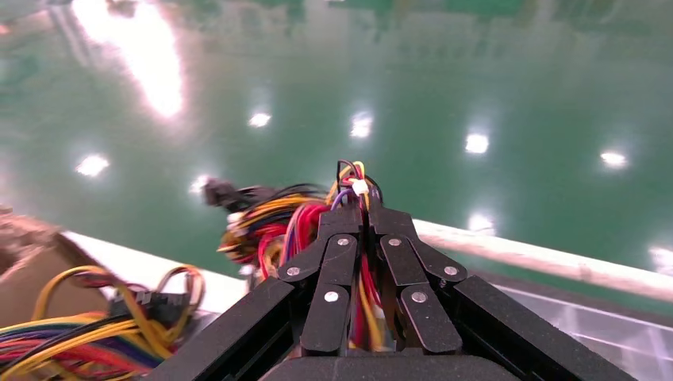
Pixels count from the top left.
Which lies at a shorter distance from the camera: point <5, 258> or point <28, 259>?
Between point <5, 258> and point <28, 259>, the one more in the foreground is point <28, 259>.

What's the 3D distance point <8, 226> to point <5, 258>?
The direct distance between point <8, 226> and point <5, 258> works out to 3.7 cm.

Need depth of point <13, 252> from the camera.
Measured from the camera, point <13, 252> is 29.7 cm away.

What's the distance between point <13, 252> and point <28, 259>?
The actual distance between point <13, 252> and point <28, 259> is close to 5.5 cm.

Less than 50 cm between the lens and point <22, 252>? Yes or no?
Yes.

